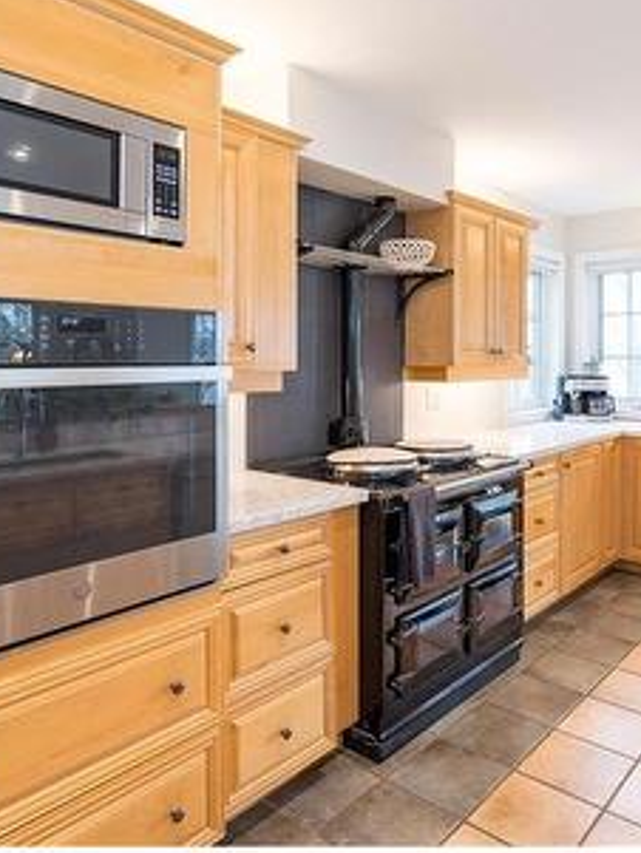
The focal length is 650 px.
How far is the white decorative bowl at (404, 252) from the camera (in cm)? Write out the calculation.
Edges: (378, 253), (436, 254)
True size: about 27.5 cm
Apparent size = sqrt((436 - 378)^2 + (254 - 253)^2) = 58 px
Depth = focal length * true size / apparent size = 650 * 27.5 / 58 = 308.2 cm
